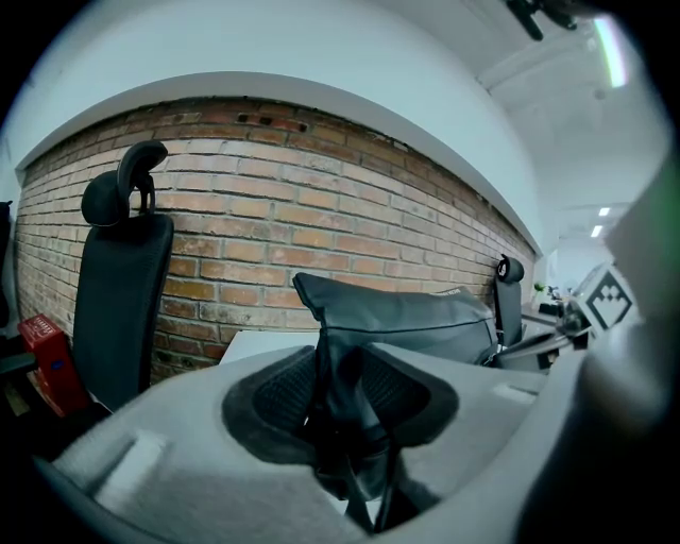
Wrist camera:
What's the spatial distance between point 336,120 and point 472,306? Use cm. 63.0 cm
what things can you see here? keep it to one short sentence there's a black bag, black office chairs with headrests, a red box, a brick wall and a black and white marker.
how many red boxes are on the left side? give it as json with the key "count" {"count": 1}
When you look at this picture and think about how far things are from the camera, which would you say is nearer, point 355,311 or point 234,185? point 355,311
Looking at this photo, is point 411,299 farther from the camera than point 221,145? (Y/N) N
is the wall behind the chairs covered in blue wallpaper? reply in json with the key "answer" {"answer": "no"}
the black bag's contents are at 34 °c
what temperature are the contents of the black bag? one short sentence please the contents of the black bag are at 34 °c.
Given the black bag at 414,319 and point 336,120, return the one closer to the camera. the black bag at 414,319
